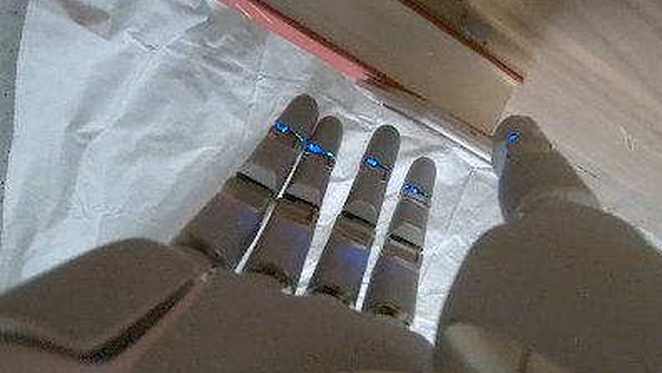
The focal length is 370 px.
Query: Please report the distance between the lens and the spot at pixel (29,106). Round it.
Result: 23 in
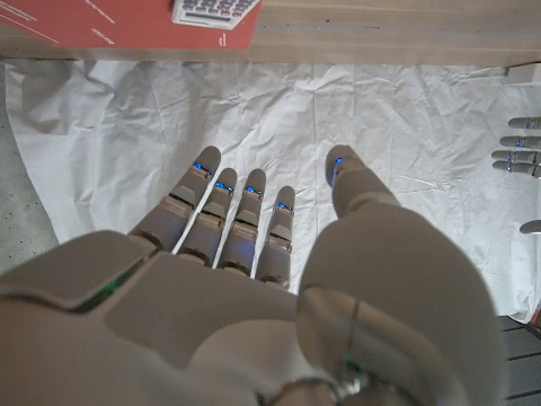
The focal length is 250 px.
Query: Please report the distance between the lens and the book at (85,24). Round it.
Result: 9 in
